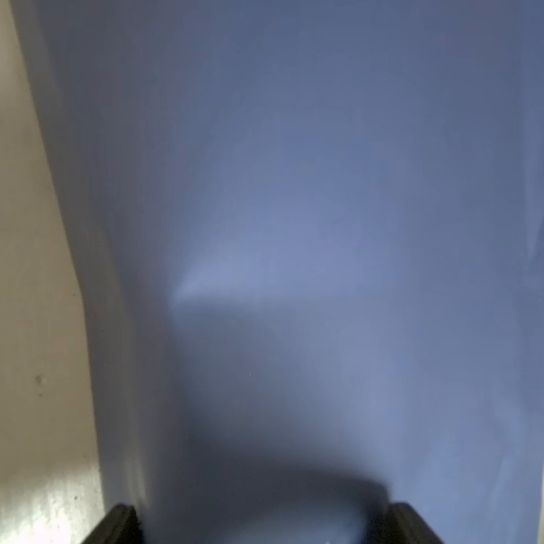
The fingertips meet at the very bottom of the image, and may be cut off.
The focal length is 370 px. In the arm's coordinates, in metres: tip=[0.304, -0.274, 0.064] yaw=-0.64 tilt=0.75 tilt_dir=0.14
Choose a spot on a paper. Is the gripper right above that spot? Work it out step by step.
Paper: pixel (307, 213)
Going straight down, the gripper lands at: (260, 529)
Gap right in the image: about -0.009 m, ignoring height (the point only appears right of the landing spot because of the viewpoint)
Gap up in the image: about 0.067 m
Image right, in the arm's axes = (cos(yaw), sin(yaw)) = (cos(-0.64), sin(-0.64)) = (0.802, -0.597)
Image up, in the arm's axes = (-sin(yaw), cos(yaw)) = (0.597, 0.802)
Move = gap right * image right + gap up * image up = -0.009 * (0.802, -0.597) + 0.067 * (0.597, 0.802) = (0.033, 0.059) m
Goal = tip + move = (0.304, -0.274) + (0.033, 0.059) = (0.337, -0.215) m
Distance to move = sqrt(0.033^2 + 0.059^2) = 0.068 m
Lined up (within 0.02 m)? 0.068 >= 0.02, so no
